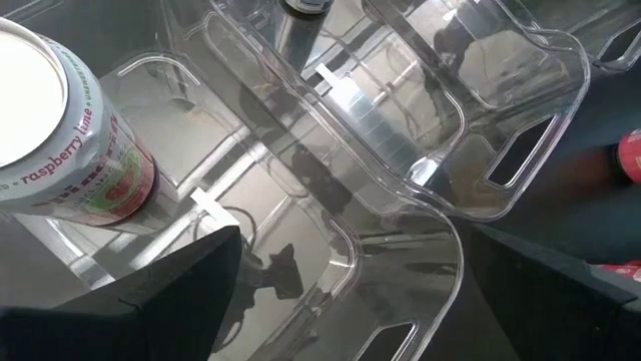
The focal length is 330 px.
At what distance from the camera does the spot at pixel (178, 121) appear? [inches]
Depth: 9.2 in.

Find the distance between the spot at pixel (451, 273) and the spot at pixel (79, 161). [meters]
Looks like 0.169 m.

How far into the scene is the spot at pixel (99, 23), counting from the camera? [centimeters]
About 19.4 cm.

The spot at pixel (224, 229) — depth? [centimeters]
10.0 cm from the camera.

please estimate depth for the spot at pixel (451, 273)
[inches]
Estimated at 6.4 in.

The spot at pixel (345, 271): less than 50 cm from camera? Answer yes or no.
Yes.

